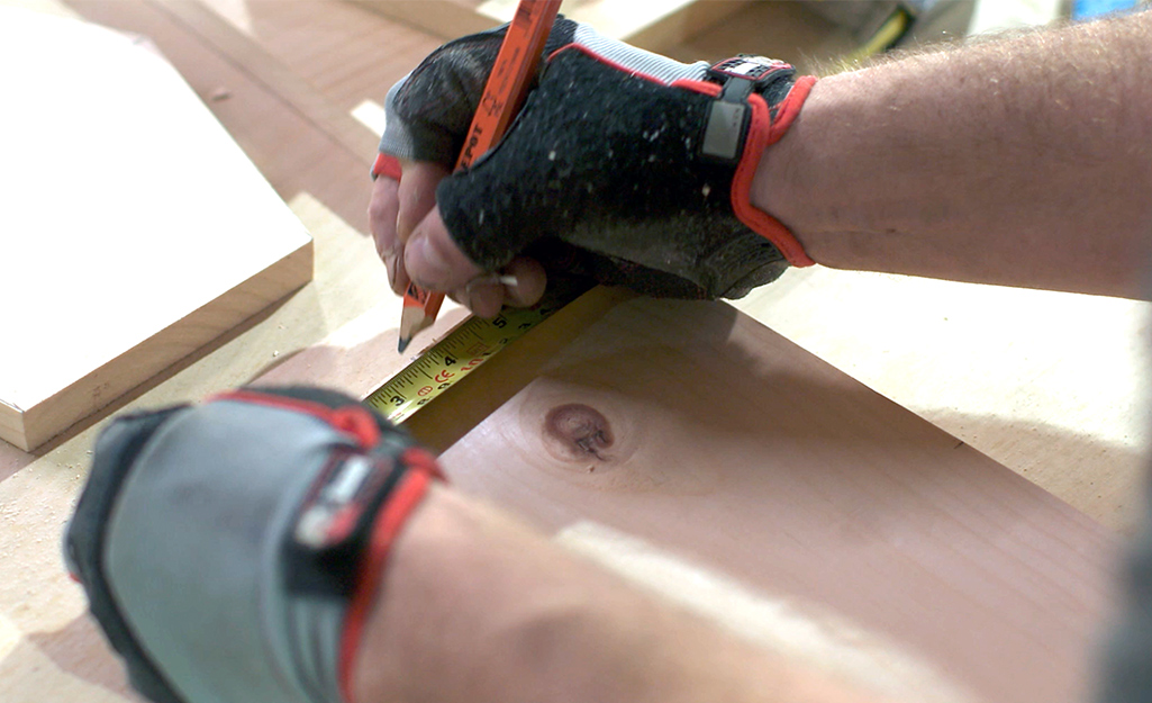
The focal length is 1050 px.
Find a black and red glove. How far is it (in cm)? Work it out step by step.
Position in the image: (609, 162)
Endpoints: (388, 122), (810, 260)
Span in the image = √((810 - 388)² + (260 - 122)²) = 444 px
Real span ≈ 14.5 cm
Depth = focal length · real span / span in the image = 1050 · 14.5 / 444 = 34.3 cm
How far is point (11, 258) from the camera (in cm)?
38.5
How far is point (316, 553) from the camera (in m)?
0.210
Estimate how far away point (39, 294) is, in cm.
37.8
